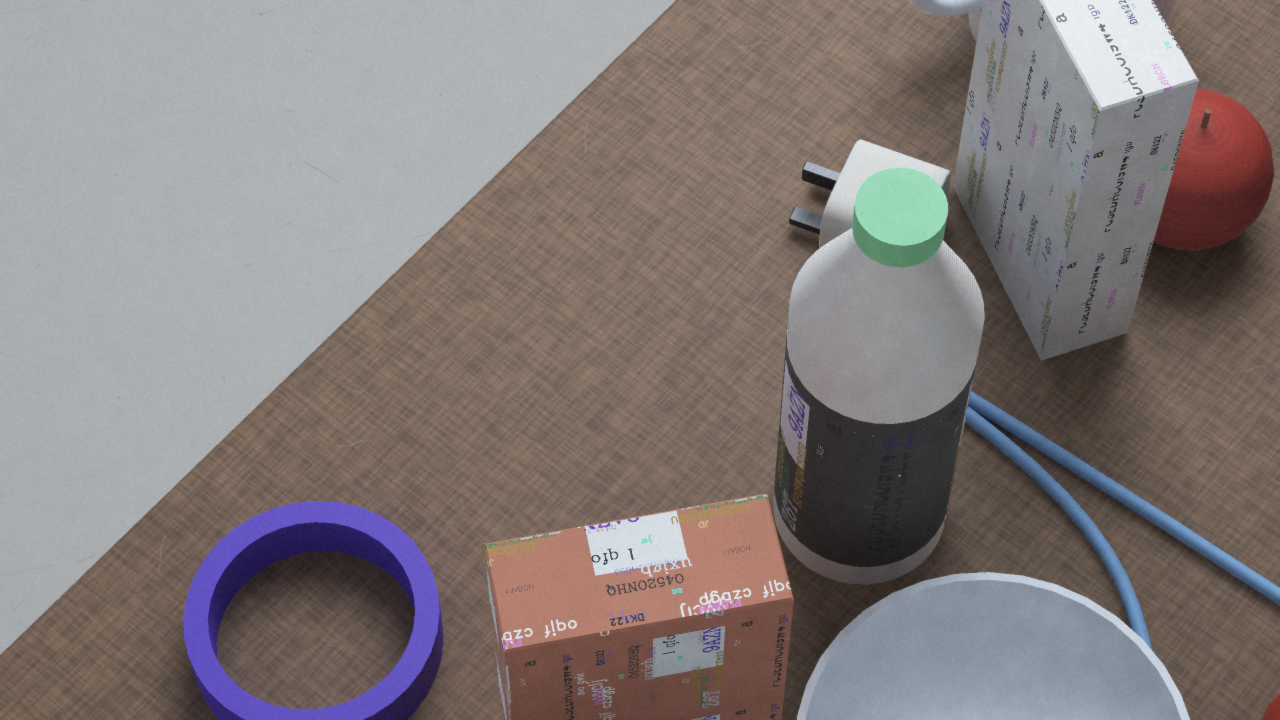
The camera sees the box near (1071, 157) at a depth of 101.1 cm.
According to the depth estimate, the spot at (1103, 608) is 101.2 cm from the camera.
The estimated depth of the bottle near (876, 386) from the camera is 94.0 cm.
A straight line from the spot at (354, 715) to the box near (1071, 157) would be 32.6 cm long.
